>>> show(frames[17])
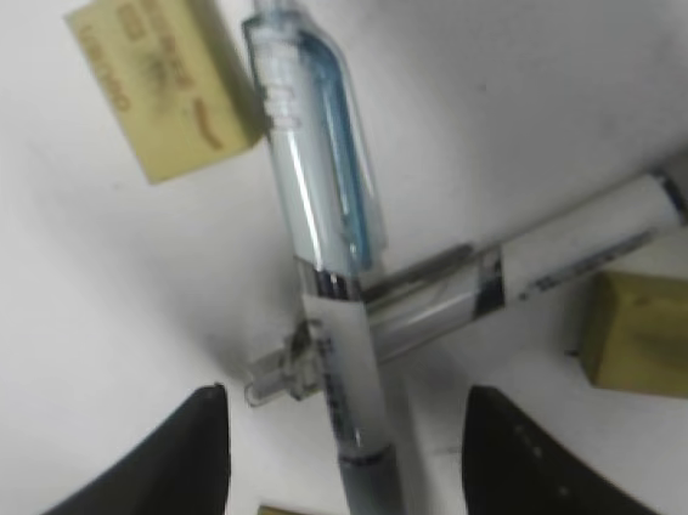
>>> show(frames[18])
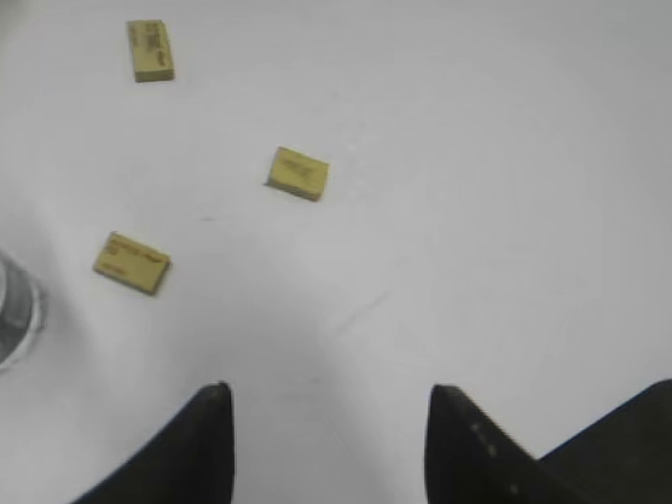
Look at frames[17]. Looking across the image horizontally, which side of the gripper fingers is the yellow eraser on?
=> Left.
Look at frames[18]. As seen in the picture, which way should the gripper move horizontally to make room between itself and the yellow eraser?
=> Right.
